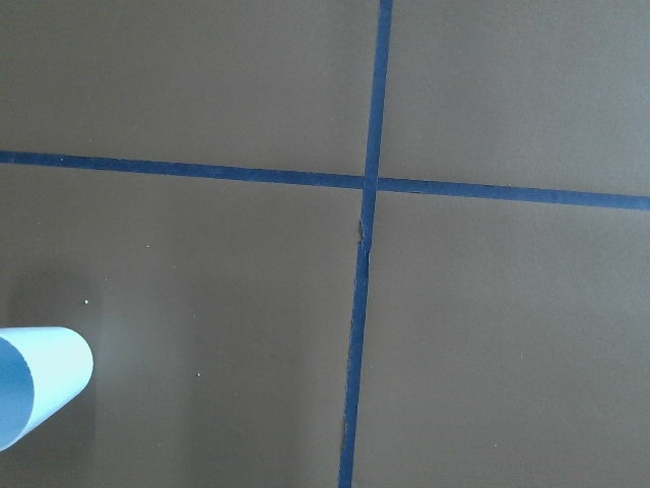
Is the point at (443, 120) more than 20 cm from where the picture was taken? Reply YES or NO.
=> YES
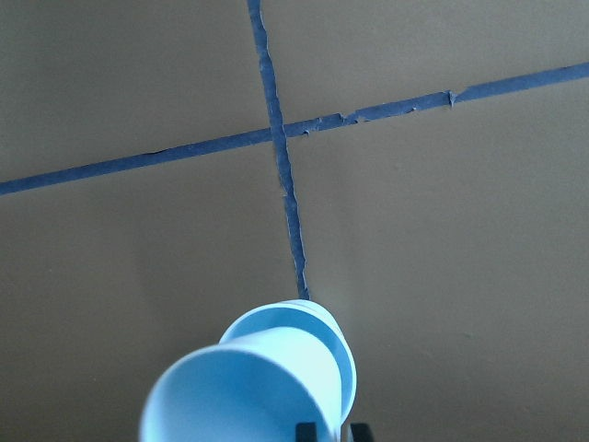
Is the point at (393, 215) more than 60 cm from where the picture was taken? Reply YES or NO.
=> NO
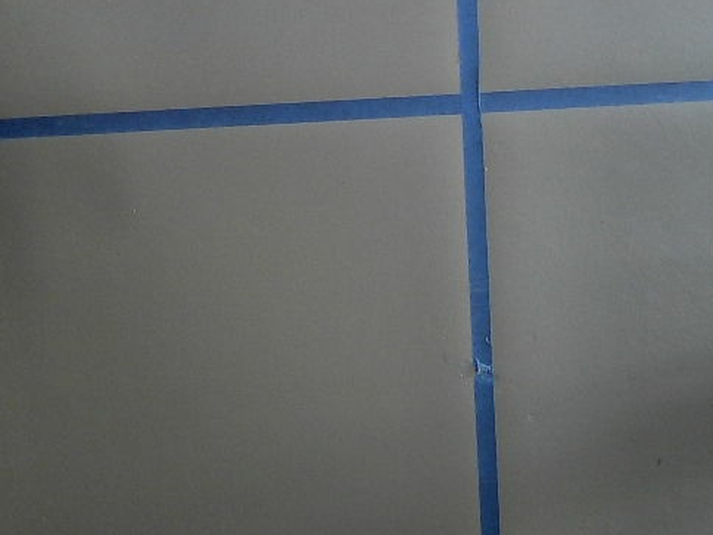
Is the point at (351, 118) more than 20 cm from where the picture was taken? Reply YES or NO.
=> YES
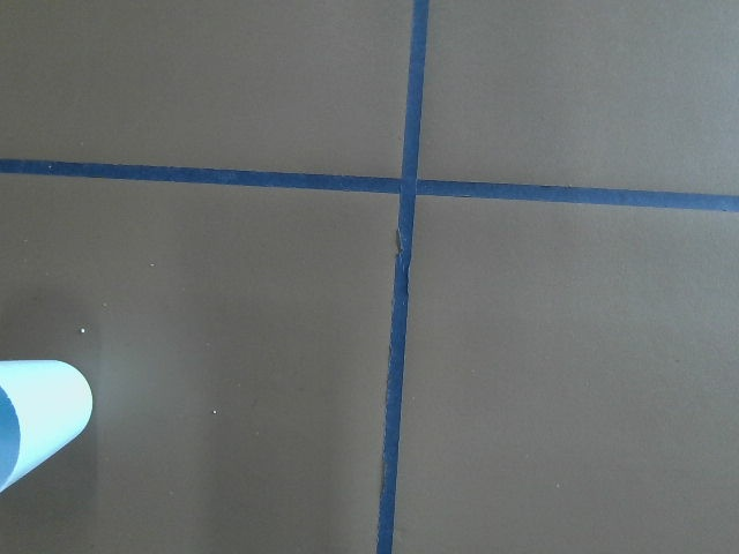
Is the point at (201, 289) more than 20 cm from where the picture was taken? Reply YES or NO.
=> YES
